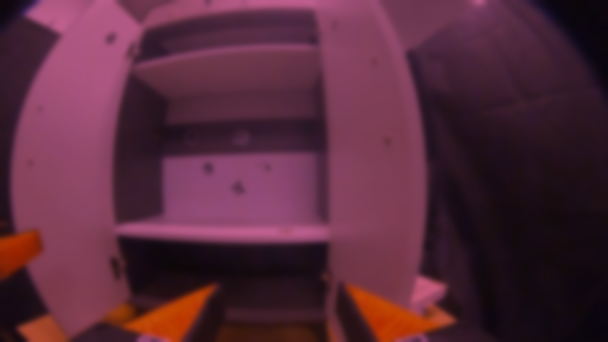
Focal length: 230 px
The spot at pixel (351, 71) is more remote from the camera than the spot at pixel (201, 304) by 17.8 centimetres.
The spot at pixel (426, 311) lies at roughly 47.3 centimetres from the camera.
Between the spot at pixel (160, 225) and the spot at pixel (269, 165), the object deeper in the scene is the spot at pixel (269, 165).
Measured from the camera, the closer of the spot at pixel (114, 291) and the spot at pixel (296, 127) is the spot at pixel (114, 291).
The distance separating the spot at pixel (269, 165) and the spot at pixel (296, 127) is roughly 15.4 centimetres.
